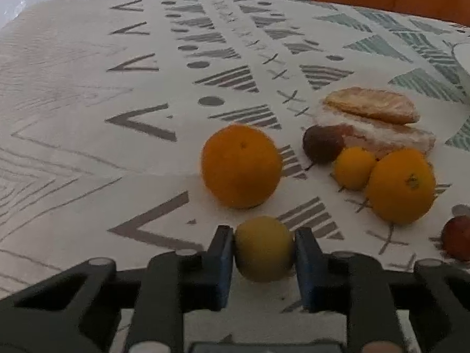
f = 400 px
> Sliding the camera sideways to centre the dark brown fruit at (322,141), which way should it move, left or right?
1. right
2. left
1
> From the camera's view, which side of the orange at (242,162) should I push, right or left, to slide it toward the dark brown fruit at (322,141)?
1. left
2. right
1
